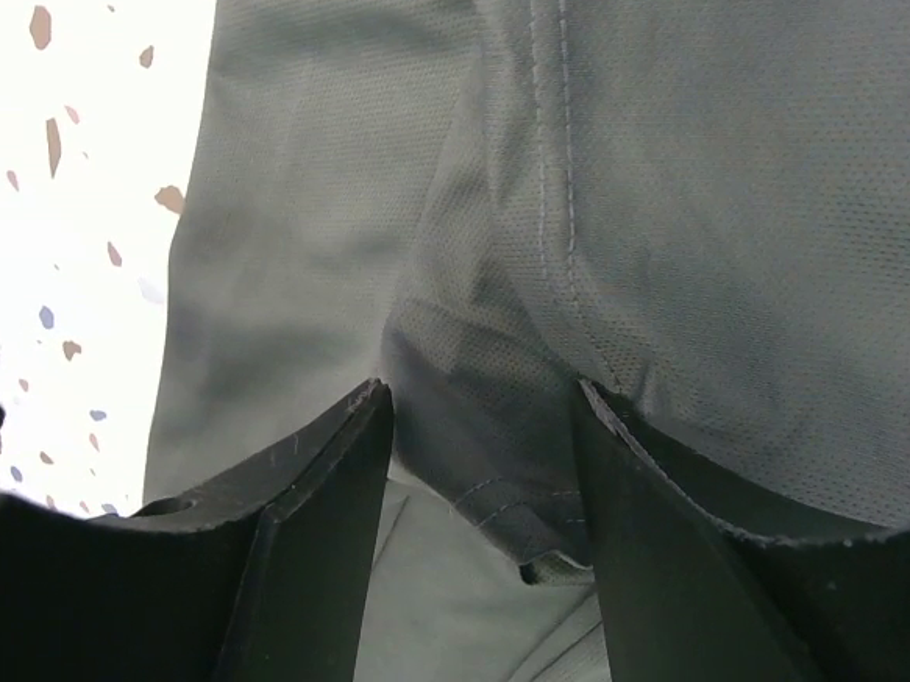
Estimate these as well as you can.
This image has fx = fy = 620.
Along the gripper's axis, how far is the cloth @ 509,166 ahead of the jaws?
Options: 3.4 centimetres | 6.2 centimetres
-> 3.4 centimetres
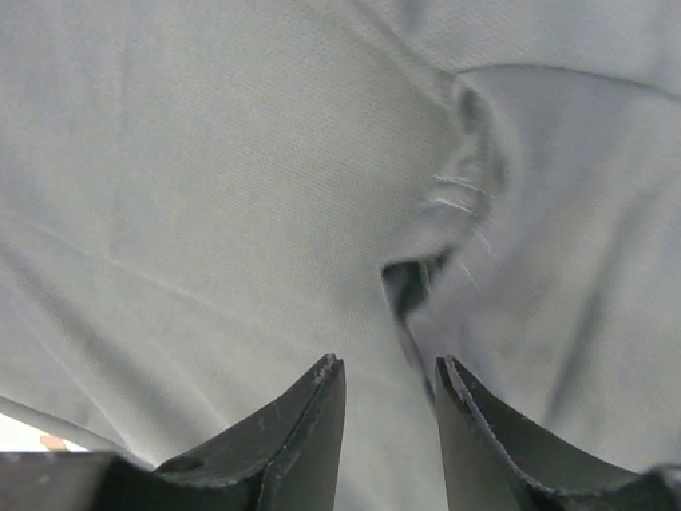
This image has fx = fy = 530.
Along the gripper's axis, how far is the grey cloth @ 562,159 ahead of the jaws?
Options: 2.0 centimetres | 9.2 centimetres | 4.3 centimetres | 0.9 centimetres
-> 4.3 centimetres
